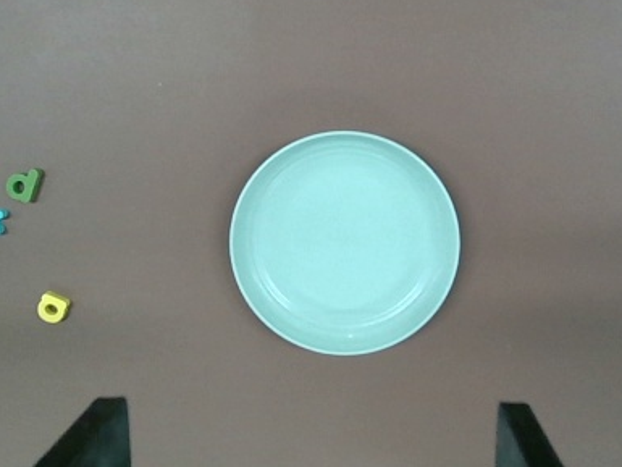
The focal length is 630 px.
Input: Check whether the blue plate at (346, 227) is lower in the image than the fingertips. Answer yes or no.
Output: no
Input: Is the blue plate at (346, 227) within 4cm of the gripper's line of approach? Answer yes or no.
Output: yes
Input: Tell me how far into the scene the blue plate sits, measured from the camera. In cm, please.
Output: 55.8
